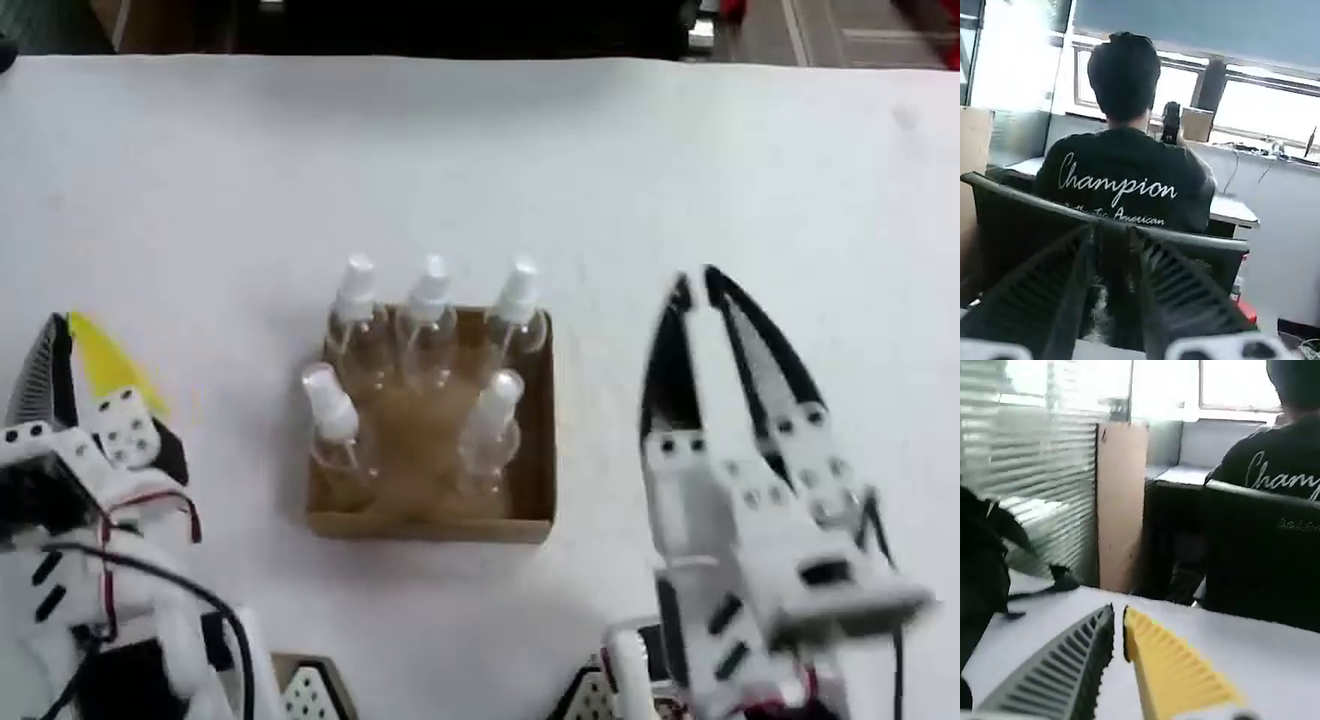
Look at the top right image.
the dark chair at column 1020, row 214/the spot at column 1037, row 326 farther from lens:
The dark chair at column 1020, row 214.
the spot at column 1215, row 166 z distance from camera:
2.10 meters.
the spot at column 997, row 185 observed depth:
0.58 meters.
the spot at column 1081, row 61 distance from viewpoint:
2.05 meters.
